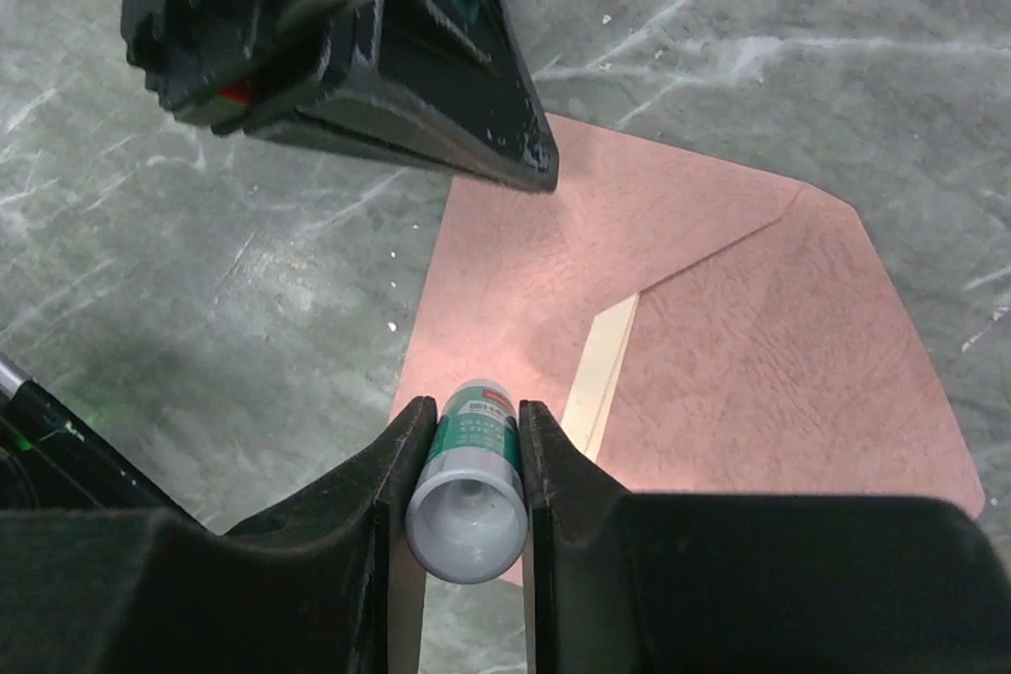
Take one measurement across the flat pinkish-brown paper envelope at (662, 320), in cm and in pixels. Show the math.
Real span: about 17.3 cm
Endpoints: (432, 258), (945, 397)
Span in the image = sqrt((945 - 432)^2 + (397 - 258)^2) = 531 px
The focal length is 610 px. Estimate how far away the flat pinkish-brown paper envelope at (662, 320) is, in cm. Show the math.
Distance = focal length * real span / span in the image = 610 * 17.3 / 531 = 19.9 cm
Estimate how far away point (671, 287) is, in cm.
20.4
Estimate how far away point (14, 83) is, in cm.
23.2
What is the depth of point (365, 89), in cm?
10.9
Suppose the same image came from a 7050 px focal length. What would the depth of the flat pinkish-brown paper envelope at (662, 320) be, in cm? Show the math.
Distance = focal length * real span / span in the image = 7050 * 17.3 / 531 = 229.7 cm
